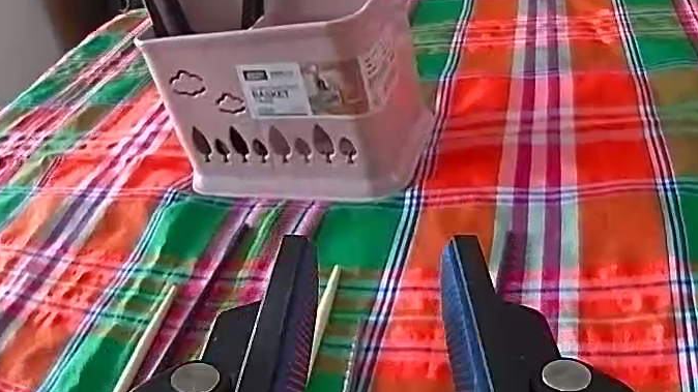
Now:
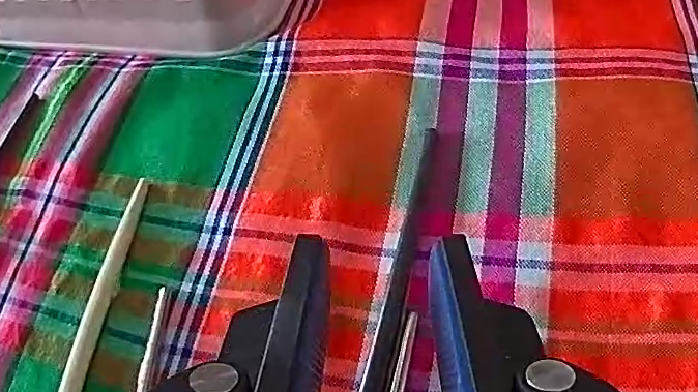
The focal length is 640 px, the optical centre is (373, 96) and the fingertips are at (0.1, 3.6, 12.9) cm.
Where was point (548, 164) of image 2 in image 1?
[575, 245]
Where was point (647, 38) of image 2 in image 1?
[633, 173]
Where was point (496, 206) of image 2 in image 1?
[547, 266]
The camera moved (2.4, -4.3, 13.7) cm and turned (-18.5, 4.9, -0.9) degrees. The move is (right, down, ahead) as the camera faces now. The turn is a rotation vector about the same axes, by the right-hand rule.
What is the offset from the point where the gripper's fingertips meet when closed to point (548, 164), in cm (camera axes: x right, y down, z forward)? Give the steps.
Same point in image 1: (575, 245)
Lens distortion: too large to triangulate
Depth by eye ≈ 16.6 cm
Right of the camera ≈ 4.7 cm
Down from the camera ≈ 1.8 cm
From the fingertips = (right, down, depth) - fingertips = (4.7, 1.8, 16.6) - (0.1, 3.6, 12.9) = (4.6, -1.8, 3.7) cm
Between the fingers? no
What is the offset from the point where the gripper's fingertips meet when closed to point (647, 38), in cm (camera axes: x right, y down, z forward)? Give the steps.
Same point in image 1: (633, 173)
Lens distortion: too large to triangulate
Depth by eye ≈ 18.9 cm
Right of the camera ≈ 8.7 cm
Down from the camera ≈ -1.8 cm
From the fingertips = (right, down, depth) - fingertips = (8.7, -1.8, 18.9) - (0.1, 3.6, 12.9) = (8.6, -5.4, 6.0) cm
Between the fingers? no
